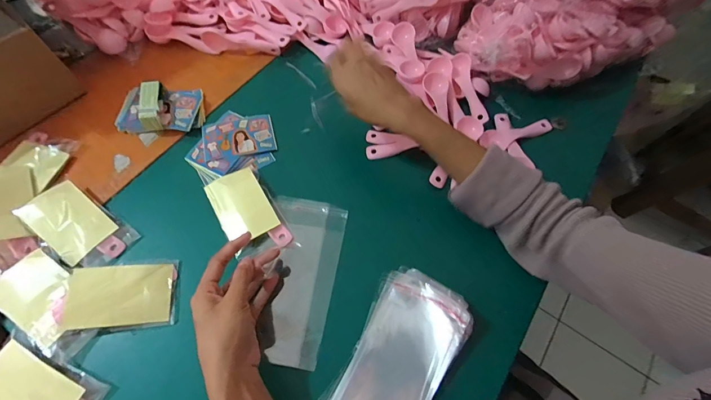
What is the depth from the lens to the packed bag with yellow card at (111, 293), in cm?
34.7
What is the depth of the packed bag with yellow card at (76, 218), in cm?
38.3
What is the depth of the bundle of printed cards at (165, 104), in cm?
44.9
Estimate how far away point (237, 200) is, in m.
0.396
